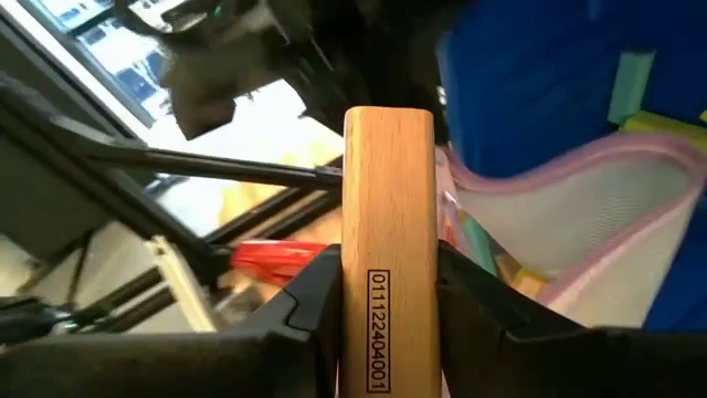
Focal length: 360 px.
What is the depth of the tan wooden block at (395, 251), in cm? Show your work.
Actual span ≈ 2.3 cm
Edges: (341, 252), (436, 251)
Span in the image = √((436 − 341)² + (252 − 251)²) = 95 px
Distance from the camera = focal length × actual span / span in the image = 360 × 2.3 / 95 = 8.7 cm
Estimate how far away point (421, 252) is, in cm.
8.7
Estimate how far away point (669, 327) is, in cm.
25.3
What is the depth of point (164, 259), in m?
0.420
